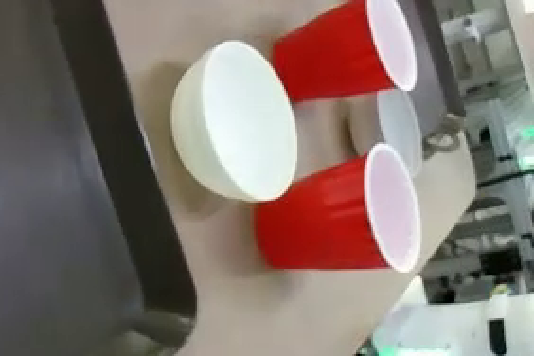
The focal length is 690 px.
Query: If the gripper is at the image centre, which way, left or right, must it move in the image to reach the cup?
Result: Right
Query: Which way, left or right, should you tell someone standing behind the camera and facing the same way to turn so the cup is straight ahead?
Result: Right
